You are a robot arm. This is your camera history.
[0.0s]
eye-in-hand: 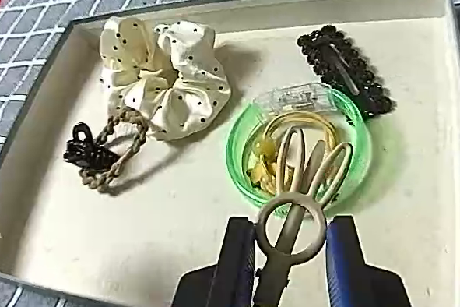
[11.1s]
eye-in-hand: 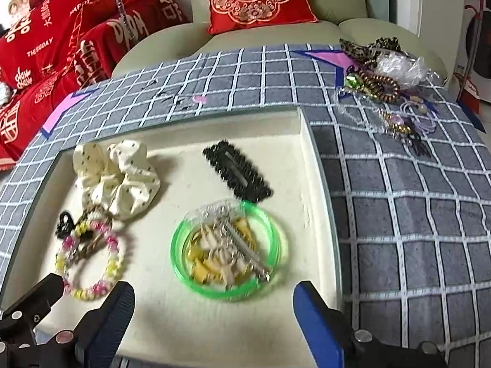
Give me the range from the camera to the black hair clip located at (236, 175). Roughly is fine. 21 cm
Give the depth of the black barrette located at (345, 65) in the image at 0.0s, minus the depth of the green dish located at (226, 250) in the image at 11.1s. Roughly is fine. 11 cm
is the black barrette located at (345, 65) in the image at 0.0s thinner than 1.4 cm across no
